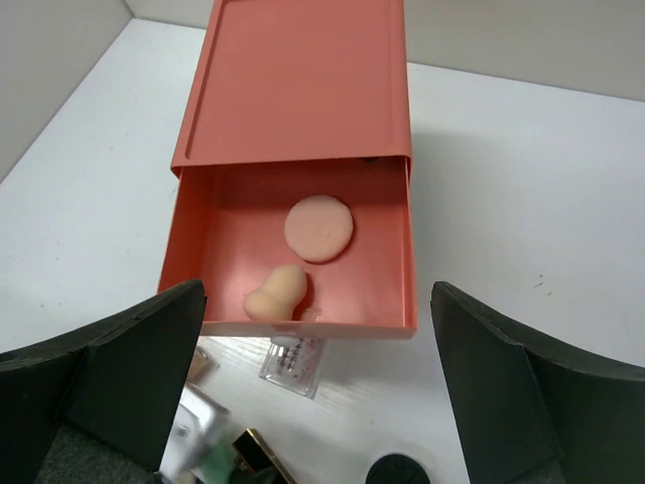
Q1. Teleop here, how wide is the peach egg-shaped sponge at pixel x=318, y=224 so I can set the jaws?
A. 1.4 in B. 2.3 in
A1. B. 2.3 in

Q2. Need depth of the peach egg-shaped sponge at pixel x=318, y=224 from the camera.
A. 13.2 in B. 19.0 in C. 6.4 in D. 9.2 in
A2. A. 13.2 in

